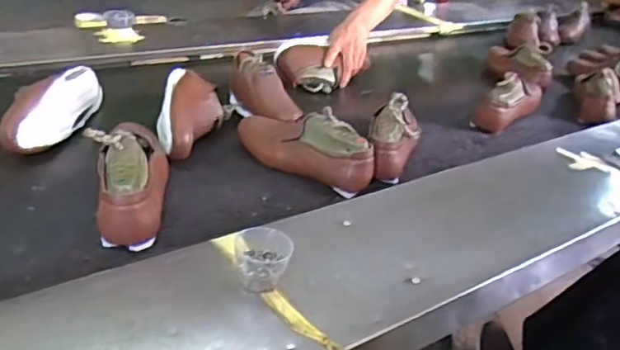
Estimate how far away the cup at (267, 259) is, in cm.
64.7
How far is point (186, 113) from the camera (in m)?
0.964
